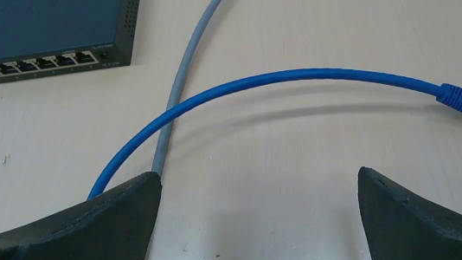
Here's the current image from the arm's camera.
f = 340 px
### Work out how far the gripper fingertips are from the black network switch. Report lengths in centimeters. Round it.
Approx. 20 cm

